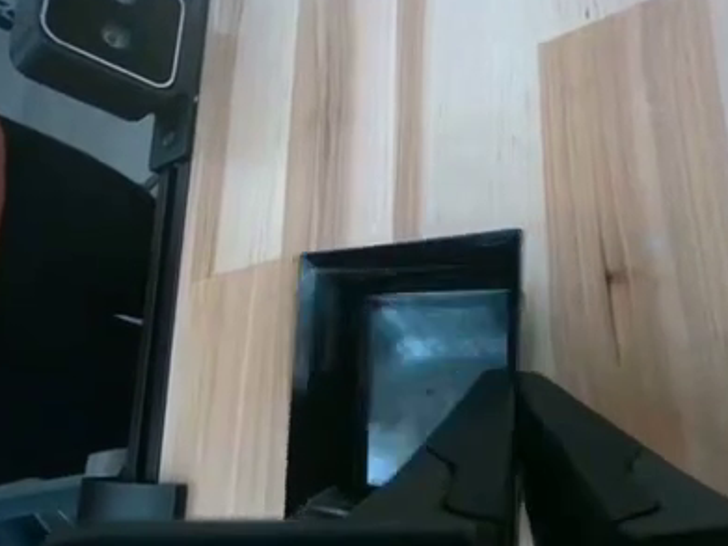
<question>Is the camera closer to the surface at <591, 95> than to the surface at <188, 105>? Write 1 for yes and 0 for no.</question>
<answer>1</answer>
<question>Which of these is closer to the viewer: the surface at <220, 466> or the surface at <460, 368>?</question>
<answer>the surface at <460, 368></answer>
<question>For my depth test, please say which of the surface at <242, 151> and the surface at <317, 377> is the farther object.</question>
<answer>the surface at <242, 151></answer>
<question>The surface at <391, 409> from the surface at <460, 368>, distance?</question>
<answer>about 0.019 metres</answer>
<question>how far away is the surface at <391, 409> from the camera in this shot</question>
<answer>about 0.134 metres</answer>
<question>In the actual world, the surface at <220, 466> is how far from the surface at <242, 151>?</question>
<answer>about 0.114 metres</answer>
